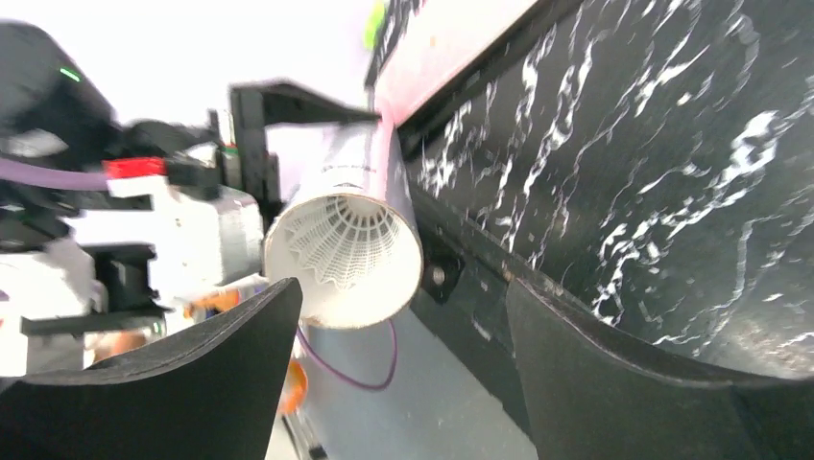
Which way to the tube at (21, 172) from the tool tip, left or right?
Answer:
Left.
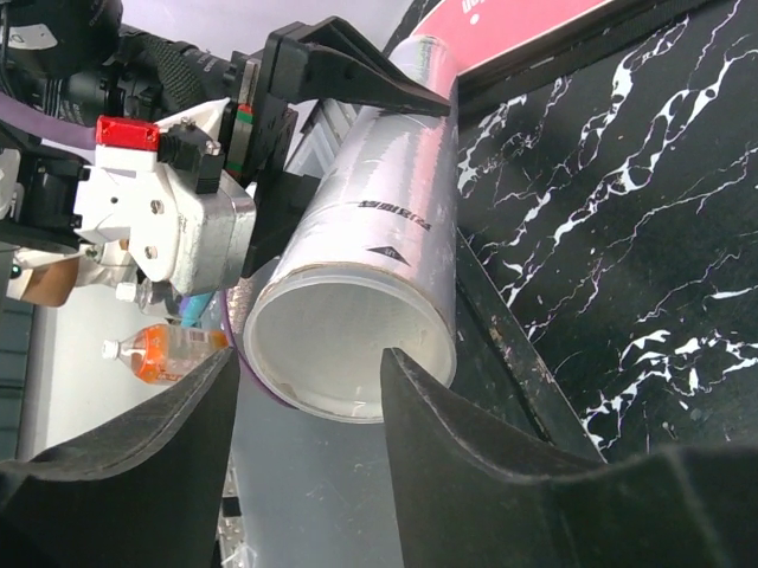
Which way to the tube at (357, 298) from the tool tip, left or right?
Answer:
Right.
